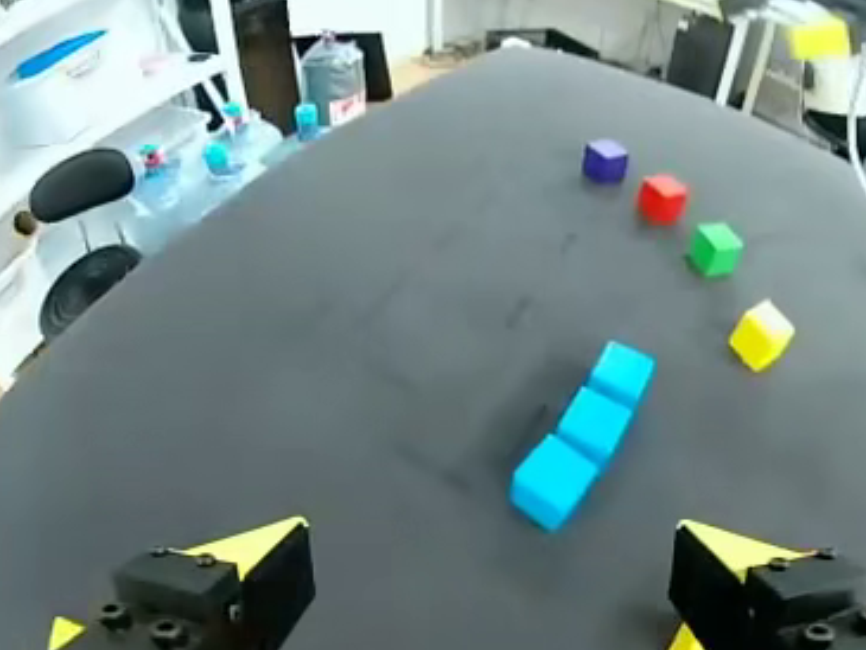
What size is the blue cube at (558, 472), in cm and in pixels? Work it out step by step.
Real size ≈ 3.8 cm
Opposite edges: (527, 513), (576, 451)
Size in pixels = sqrt((576 - 527)^2 + (513 - 451)^2) = 79 px
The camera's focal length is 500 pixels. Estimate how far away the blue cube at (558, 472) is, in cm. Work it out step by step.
Depth = focal length * real size / size in pixels = 500 * 3.8 / 79 = 24.1 cm
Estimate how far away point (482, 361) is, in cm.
30.7
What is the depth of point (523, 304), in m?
0.339
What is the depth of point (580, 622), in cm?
21.0
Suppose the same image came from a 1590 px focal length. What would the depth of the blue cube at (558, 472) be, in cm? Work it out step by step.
Depth = focal length * real size / size in pixels = 1590 * 3.8 / 79 = 76.5 cm
